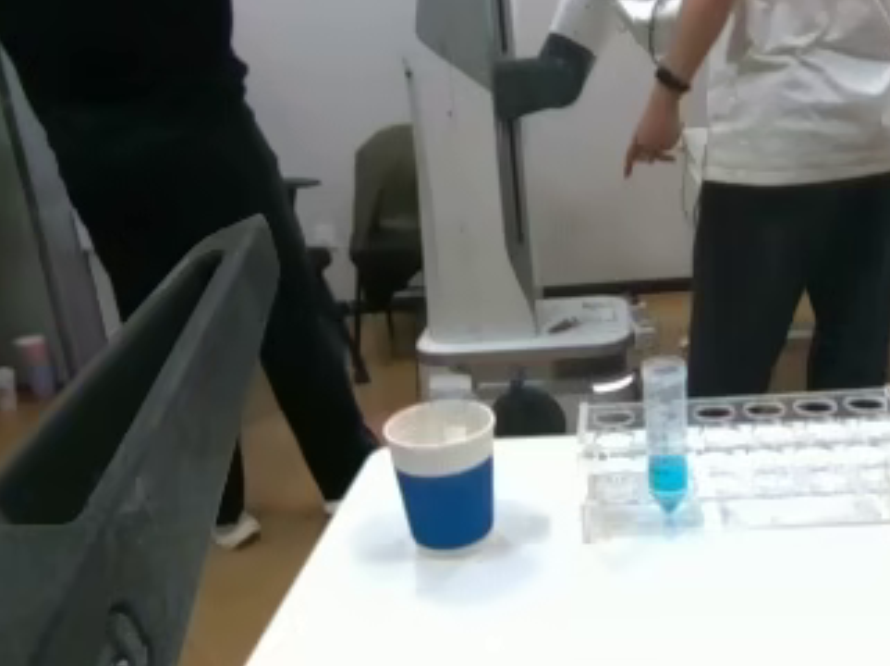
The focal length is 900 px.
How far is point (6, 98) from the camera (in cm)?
285.6
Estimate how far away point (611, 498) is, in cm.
65.8
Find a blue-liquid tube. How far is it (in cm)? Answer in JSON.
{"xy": [666, 370], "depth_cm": 61.0}
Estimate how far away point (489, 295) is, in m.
2.329
